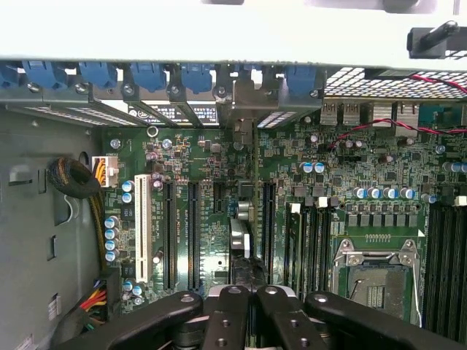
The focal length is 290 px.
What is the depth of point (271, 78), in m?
0.12
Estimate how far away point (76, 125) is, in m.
0.20
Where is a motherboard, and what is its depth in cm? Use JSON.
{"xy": [331, 211], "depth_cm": 23.3}
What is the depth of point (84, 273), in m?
0.22
